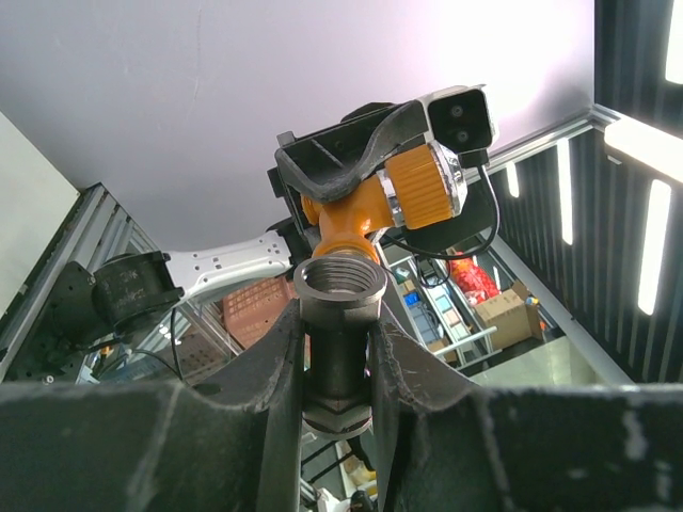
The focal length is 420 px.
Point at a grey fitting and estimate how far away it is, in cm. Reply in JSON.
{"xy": [331, 274], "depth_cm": 12.5}
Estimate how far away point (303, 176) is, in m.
0.211
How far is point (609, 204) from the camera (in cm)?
312.4
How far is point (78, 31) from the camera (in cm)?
58.8
